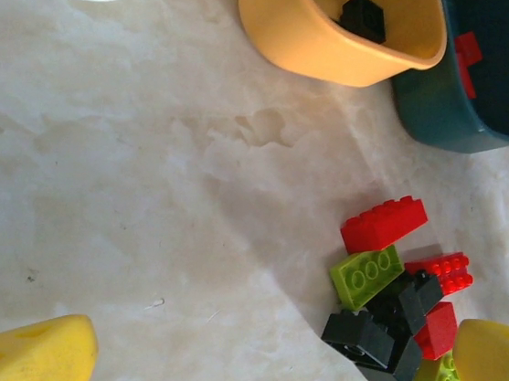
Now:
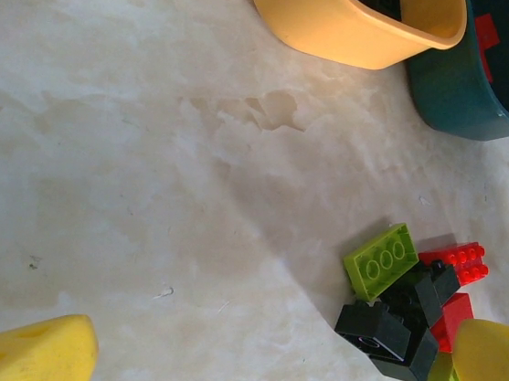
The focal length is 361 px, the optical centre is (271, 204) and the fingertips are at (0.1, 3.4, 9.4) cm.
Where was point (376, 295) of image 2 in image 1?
[361, 304]
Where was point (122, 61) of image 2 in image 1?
[117, 84]
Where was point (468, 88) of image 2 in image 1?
[449, 105]
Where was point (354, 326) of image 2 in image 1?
[339, 334]
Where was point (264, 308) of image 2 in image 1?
[252, 317]
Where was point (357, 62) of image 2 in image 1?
[343, 80]
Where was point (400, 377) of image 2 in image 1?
out of view
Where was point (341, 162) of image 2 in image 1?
[328, 176]
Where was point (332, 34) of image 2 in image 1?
[316, 55]
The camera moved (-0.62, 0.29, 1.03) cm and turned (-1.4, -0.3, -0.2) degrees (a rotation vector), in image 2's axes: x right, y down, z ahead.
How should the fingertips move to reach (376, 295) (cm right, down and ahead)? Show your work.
In image 1: (361, 304)
Lens distortion: small
With the camera's turn undone = (361, 304) rotated by (1.4, 0.3, 0.2) degrees = (362, 295)
Shift in x = 362 − 376 = -14 px
Pixels from centre = 362 − 271 = 91 px
Depth = (focal length × move right − pixels from centre × move ahead) / shift = (361 × (-0.62) − 91 × 1.03) / (-14) = (-223.82 − 93.73) / (-14) = -317.55 / (-14) = 22.7 cm
Right of the camera = (x − centre x) × depth / focal length = (376 − 271) × 22.7 / 361 = 6.6 cm
Down from the camera = (y − centre y) × depth / focal length = (295 − 204) × 22.7 / 361 = 5.7 cm
From the fingertips = (right, down, depth) − fingertips = (6.6, 5.7, 22.7) − (0.1, 3.4, 9.4) = (6.5, 2.3, 13.3) cm
Would the fingertips close on that exact spot? no
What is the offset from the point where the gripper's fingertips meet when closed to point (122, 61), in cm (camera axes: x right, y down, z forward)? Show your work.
In image 1: (117, 84)
Lens distortion: small
With the camera's turn undone = (117, 84) rotated by (1.4, 0.3, 0.2) degrees = (118, 74)
Shift in y = 74 − 61 = 13 px
Pixels from centre = 74 − 204 = -130 px
Depth = (focal length × move down − pixels from centre × move ahead) / shift = (361 × 0.29 − (-130) × 1.03) / 13 = (104.69 − (-133.9)) / 13 = 238.59 / 13 = 18.4 cm
Right of the camera ≈ -7.7 cm
Down from the camera ≈ -7.4 cm
From the fingertips = (right, down, depth) − fingertips = (-7.7, -7.4, 18.4) − (0.1, 3.4, 9.4) = (-7.8, -10.8, 9.0) cm
Would the fingertips close on that exact spot? no
